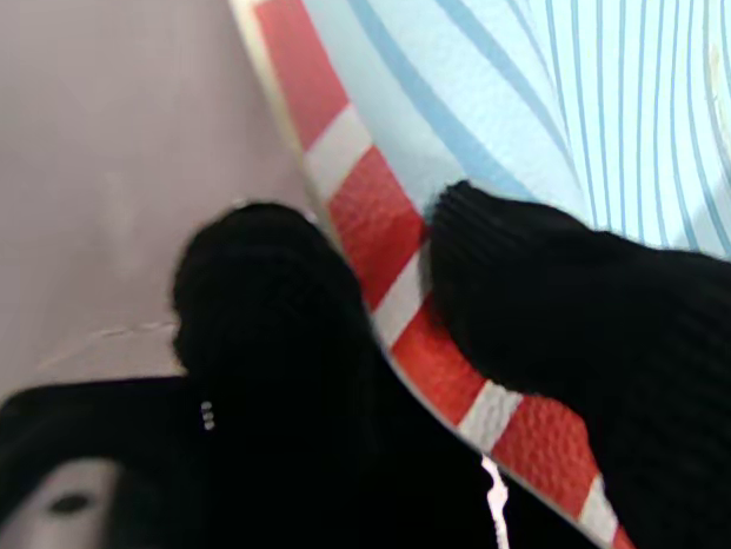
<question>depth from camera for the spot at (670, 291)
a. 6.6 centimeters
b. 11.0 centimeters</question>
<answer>a</answer>
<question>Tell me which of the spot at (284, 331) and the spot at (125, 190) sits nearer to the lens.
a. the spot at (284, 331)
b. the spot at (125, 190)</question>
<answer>a</answer>
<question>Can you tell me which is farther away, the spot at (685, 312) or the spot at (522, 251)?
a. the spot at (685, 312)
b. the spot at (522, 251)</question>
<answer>b</answer>
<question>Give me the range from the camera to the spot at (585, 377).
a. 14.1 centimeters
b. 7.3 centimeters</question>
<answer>b</answer>
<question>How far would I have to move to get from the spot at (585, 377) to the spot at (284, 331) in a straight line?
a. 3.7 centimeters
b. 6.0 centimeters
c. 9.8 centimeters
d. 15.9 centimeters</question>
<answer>a</answer>
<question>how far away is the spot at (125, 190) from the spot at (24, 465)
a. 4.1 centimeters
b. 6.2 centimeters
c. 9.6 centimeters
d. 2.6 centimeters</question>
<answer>b</answer>
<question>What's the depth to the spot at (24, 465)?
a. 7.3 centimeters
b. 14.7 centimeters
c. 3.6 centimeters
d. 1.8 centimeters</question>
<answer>a</answer>
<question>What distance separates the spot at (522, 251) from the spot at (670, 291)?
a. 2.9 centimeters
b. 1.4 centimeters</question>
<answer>a</answer>
